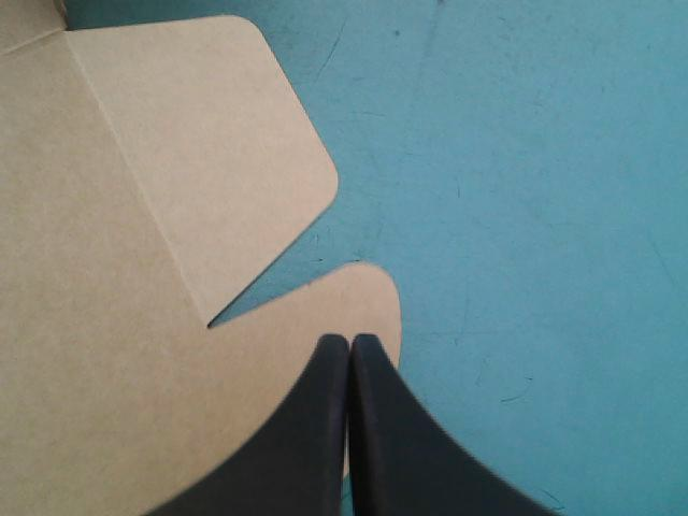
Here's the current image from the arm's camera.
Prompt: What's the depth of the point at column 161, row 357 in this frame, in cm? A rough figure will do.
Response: approximately 26 centimeters

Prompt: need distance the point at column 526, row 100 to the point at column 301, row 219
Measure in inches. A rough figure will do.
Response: approximately 6 inches

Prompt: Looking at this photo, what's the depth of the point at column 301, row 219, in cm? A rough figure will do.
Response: approximately 28 centimeters

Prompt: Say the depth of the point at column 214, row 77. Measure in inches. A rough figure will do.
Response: approximately 12 inches

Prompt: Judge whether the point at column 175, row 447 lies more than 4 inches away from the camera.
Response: yes

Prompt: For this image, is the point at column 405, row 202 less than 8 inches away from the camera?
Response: no

